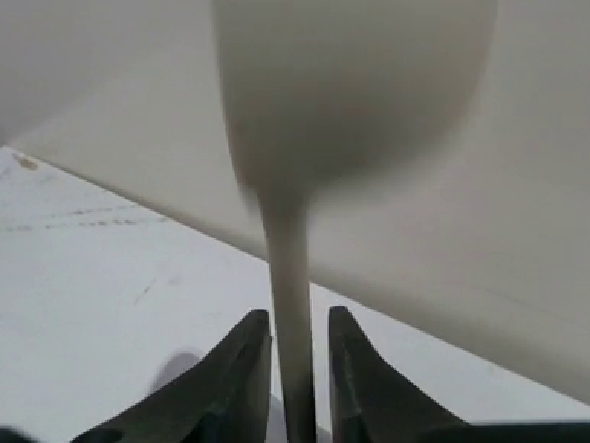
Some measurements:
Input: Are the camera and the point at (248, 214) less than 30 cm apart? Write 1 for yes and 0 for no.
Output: 0
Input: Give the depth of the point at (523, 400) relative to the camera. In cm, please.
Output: Around 30 cm.
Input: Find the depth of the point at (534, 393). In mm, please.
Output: Around 304 mm.
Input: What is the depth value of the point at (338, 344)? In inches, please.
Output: Around 4 in.
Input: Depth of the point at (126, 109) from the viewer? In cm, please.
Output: Around 42 cm.
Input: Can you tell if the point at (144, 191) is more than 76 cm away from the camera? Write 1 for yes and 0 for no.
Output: 0
